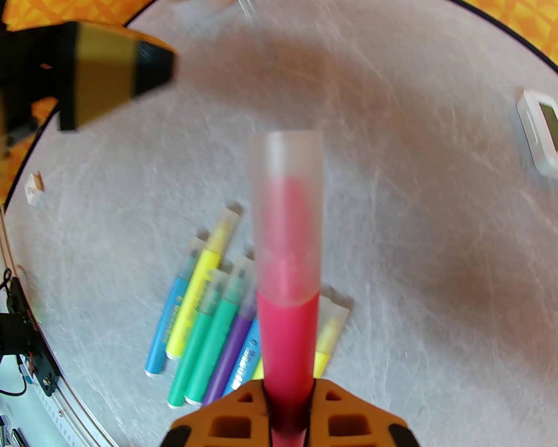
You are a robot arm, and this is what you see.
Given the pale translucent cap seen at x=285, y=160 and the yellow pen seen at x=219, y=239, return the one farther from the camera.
the yellow pen
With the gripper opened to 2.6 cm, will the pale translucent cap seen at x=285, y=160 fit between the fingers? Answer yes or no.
yes
